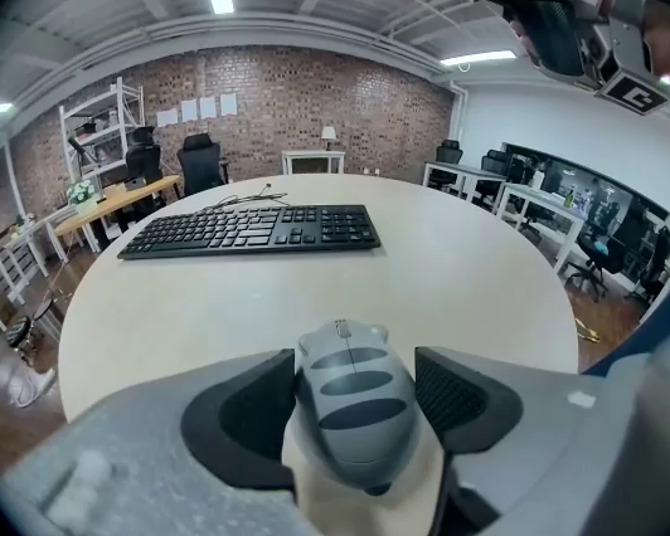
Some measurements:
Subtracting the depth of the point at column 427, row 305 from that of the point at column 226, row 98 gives 163.7 cm.
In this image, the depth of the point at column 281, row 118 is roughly 224.9 cm.
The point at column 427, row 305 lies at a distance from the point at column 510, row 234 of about 36.0 cm.
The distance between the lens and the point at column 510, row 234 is 32.7 cm.
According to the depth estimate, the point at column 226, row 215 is 30.5 cm from the camera.
